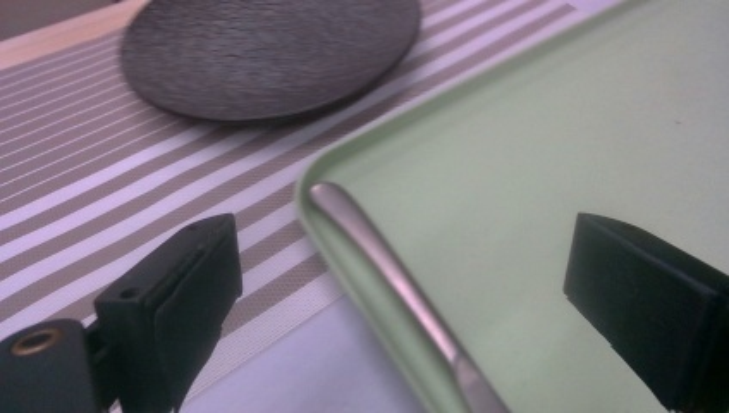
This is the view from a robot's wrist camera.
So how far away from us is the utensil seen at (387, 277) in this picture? 17.2 cm
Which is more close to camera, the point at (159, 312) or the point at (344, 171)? the point at (159, 312)
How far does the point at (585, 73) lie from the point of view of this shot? 24.1 cm
